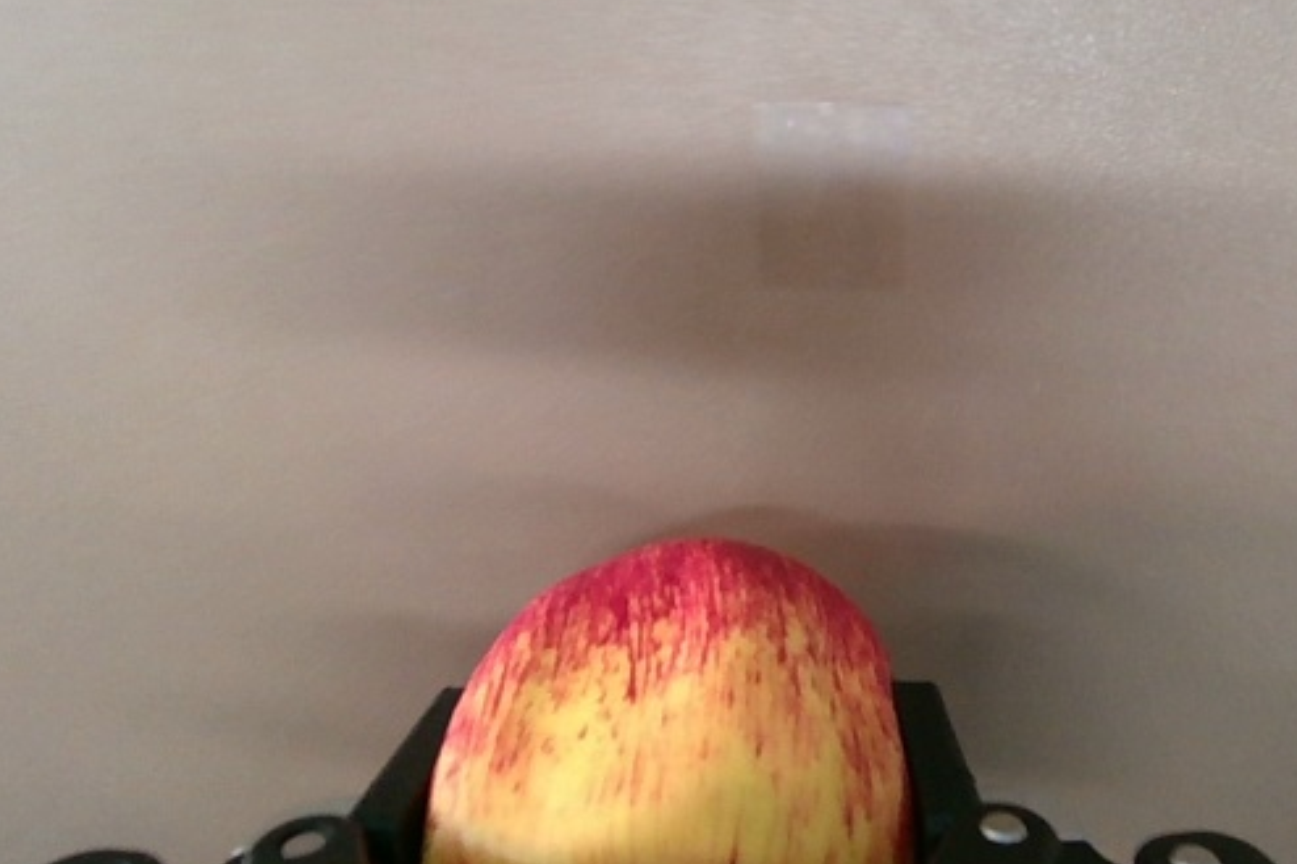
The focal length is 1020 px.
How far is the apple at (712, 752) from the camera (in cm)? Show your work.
Physical size: about 5.7 cm
Opposite edges: (442, 752), (901, 752)
Apparent size = 901 - 442 = 459 px
Distance = focal length * physical size / apparent size = 1020 * 5.7 / 459 = 12.7 cm
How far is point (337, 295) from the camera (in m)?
0.17
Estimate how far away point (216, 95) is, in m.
0.17
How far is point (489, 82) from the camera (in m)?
0.16
